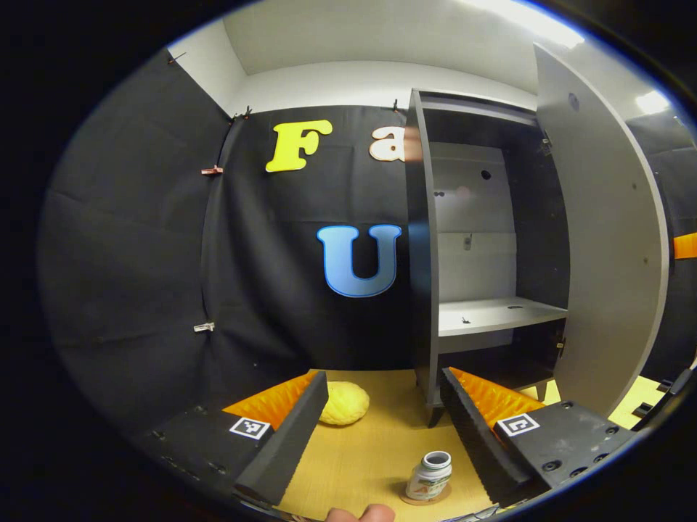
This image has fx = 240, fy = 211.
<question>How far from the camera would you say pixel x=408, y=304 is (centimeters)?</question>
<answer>86.6 centimeters.</answer>
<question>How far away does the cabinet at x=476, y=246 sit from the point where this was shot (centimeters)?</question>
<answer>65.3 centimeters.</answer>
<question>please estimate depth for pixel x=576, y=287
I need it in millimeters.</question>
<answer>332 millimeters.</answer>
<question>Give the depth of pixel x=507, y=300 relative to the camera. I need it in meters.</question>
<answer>0.590 meters.</answer>
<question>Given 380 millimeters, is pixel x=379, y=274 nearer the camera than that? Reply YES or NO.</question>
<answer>NO.</answer>
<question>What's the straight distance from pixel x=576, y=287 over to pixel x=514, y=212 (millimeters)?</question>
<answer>401 millimeters.</answer>
